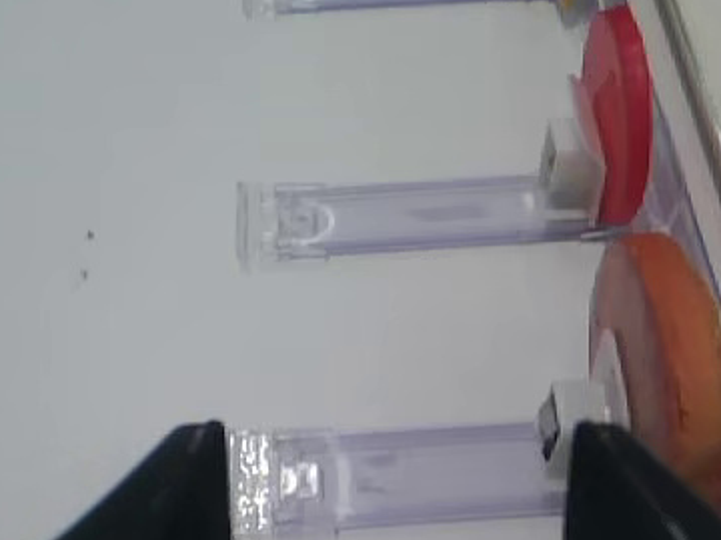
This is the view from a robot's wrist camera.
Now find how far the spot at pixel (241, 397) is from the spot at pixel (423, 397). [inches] about 2.7 inches
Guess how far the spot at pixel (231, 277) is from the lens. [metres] about 0.397 metres
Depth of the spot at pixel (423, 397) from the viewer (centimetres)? about 36.3 centimetres
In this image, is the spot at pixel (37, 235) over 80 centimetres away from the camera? nope
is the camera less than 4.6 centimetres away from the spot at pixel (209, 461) nope
